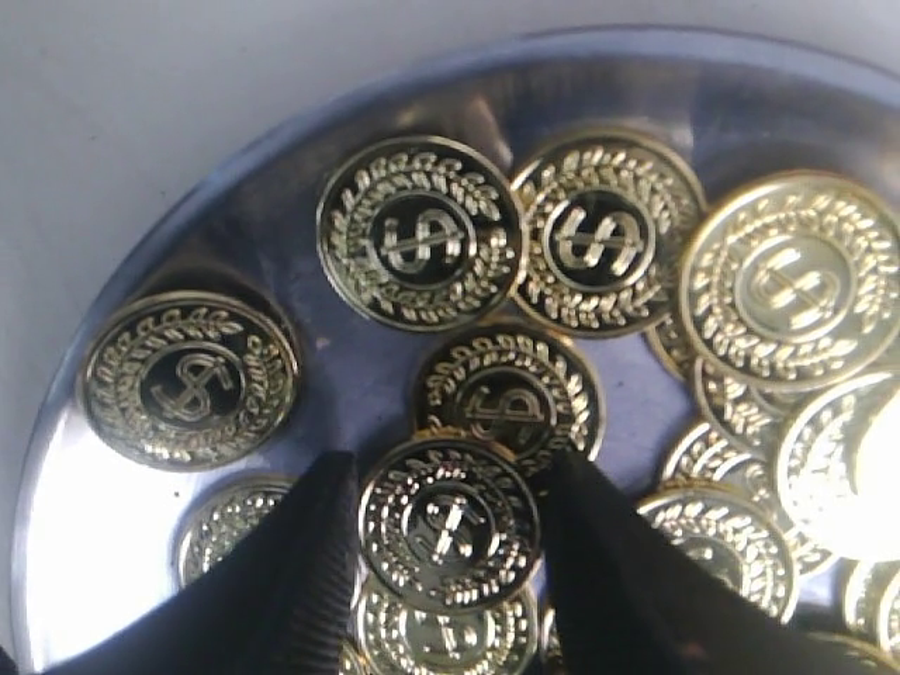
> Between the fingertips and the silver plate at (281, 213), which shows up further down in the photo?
the fingertips
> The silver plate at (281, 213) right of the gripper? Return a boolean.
false
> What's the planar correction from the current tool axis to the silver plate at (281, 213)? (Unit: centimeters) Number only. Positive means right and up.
-2.8, 4.9
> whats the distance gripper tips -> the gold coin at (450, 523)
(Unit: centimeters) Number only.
0.7
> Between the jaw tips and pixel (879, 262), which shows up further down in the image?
the jaw tips
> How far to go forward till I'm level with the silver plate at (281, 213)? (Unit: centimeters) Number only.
0.9
